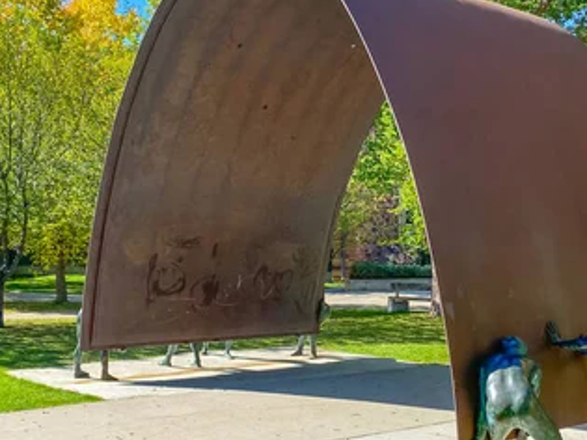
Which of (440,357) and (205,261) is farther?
(440,357)

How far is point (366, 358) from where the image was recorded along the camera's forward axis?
13735 millimetres

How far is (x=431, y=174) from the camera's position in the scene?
230 inches

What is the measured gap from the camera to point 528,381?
5439 mm

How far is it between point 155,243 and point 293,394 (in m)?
2.68

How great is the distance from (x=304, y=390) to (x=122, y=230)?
3.11 meters

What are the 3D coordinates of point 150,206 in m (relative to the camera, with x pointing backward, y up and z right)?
(-10.83, 0.17, -1.82)

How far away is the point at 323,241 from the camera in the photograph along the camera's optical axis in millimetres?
12952

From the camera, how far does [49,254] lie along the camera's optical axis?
26220 millimetres

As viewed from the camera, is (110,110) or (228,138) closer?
(228,138)

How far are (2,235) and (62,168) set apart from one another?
226 cm

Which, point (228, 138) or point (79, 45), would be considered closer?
point (228, 138)

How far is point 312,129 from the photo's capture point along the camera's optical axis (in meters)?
11.7

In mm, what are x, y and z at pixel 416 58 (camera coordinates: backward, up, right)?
(-6281, 1210, 926)

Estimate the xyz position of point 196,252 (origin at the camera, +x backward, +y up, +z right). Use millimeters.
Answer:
(-11512, -448, -1316)

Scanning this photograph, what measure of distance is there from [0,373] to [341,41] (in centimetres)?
672

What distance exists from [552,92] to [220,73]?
4417 mm

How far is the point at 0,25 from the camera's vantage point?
1848cm

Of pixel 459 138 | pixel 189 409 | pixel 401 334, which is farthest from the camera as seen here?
pixel 401 334

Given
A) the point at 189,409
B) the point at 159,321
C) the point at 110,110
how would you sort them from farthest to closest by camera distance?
the point at 110,110 → the point at 159,321 → the point at 189,409

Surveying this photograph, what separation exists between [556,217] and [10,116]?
14571 mm

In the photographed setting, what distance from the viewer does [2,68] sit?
18.5 meters

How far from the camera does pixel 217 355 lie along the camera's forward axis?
14.5m
